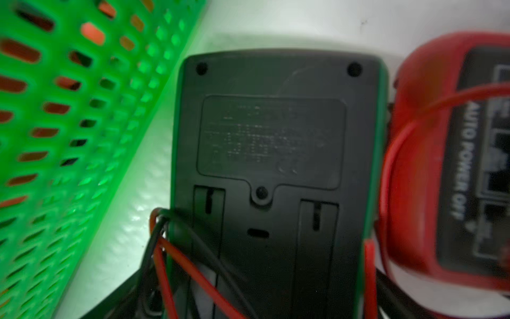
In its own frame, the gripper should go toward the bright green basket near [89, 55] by 6.1 centimeters left and 9.0 centimeters up.
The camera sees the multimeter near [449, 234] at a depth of 6.0 centimeters.
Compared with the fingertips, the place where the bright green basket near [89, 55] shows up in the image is higher.
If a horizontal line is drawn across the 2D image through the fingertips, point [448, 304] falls below it.
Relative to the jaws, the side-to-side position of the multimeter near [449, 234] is 6.5 centimeters right.
